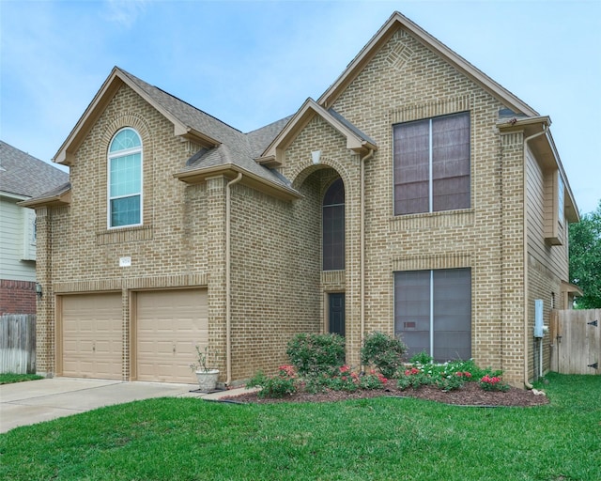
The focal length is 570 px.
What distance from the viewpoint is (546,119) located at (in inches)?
492

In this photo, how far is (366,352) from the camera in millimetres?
12281

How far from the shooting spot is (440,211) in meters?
13.8

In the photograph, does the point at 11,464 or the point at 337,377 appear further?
the point at 337,377

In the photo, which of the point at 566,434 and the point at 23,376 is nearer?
the point at 566,434

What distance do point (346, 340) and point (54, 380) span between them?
797 centimetres

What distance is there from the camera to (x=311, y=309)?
15961mm

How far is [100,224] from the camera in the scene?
607 inches

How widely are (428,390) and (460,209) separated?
4578 millimetres

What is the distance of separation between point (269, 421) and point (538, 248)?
31.1 ft

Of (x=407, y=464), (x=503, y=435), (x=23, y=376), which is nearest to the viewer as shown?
(x=407, y=464)

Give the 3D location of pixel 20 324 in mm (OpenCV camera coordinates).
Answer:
(-8429, 2527, 17234)

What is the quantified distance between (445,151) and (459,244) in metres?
2.30

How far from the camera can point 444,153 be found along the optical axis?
13.9m

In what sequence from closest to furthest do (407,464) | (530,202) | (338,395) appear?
(407,464) → (338,395) → (530,202)

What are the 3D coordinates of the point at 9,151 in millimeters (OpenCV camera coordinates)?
(-12234, -3735, 24125)

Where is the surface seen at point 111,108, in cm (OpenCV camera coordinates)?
(-521, -363, 1579)

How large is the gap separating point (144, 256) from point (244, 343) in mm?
3515

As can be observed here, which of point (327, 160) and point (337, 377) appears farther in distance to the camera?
point (327, 160)

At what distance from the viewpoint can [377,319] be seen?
14195mm

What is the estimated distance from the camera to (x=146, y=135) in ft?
49.1

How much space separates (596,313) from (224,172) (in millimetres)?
11341

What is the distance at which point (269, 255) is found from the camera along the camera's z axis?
47.6ft
